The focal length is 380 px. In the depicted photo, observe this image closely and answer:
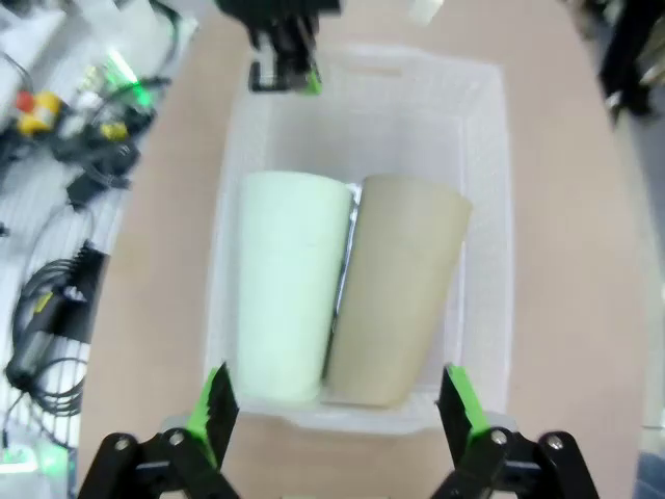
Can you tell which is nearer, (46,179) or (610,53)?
(46,179)

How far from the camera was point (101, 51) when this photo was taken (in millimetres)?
495

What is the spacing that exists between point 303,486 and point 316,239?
21.0cm

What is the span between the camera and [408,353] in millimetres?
243

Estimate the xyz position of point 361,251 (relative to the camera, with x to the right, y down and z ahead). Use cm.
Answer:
(1.7, -0.8, 24.9)

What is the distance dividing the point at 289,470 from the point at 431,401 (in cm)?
13.6

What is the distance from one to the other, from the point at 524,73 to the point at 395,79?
0.814 feet

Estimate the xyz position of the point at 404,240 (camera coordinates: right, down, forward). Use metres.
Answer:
(0.044, -0.014, 0.234)

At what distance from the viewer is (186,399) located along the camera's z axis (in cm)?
30.6

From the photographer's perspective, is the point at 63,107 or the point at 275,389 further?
the point at 63,107

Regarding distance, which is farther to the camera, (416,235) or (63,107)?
(63,107)

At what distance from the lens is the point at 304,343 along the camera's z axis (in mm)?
249

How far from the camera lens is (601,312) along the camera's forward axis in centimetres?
32.3

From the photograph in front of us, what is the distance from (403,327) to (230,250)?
134 millimetres

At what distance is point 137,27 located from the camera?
0.486 m

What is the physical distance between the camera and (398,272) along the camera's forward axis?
0.777 feet

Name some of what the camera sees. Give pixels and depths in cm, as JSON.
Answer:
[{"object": "mint green cup", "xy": [292, 312], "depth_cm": 24.4}, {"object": "tan cup", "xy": [400, 301], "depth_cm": 23.8}]

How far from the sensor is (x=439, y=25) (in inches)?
17.18
